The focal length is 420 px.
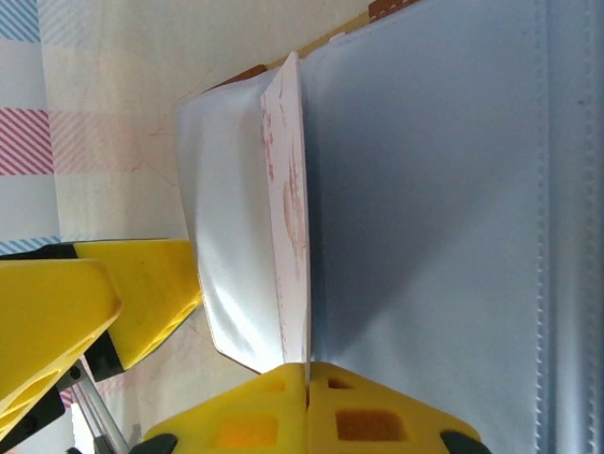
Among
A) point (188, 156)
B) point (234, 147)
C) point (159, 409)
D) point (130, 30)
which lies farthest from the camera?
point (159, 409)

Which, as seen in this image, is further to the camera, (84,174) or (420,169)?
(84,174)

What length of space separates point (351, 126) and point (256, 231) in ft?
0.153

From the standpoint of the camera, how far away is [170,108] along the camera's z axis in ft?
0.668

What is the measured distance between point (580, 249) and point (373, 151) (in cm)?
4.4

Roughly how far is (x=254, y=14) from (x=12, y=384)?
4.90 inches

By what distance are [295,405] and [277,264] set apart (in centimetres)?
5.1

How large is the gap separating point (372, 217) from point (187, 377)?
0.172 m

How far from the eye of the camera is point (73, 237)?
459 millimetres

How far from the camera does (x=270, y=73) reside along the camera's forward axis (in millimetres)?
120

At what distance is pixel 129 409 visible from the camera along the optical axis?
0.335 metres

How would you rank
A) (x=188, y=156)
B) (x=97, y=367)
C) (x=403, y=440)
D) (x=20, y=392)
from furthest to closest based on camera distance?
(x=97, y=367)
(x=188, y=156)
(x=20, y=392)
(x=403, y=440)

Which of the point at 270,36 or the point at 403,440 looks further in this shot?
the point at 270,36

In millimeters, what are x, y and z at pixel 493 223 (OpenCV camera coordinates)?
(33, -1, 72)

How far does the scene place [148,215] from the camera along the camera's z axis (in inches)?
9.66

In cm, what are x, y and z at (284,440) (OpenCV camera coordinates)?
(-0.3, 3.1, 6.1)

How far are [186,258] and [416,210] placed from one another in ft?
0.372

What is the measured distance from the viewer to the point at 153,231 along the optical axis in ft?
0.797

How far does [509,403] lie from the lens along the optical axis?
0.072 meters

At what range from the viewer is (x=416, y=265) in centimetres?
8.5

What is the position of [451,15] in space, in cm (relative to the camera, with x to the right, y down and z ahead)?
(2.7, -3.7, 7.5)

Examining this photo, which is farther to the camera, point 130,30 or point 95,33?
point 95,33

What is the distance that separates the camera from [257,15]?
13.8 cm
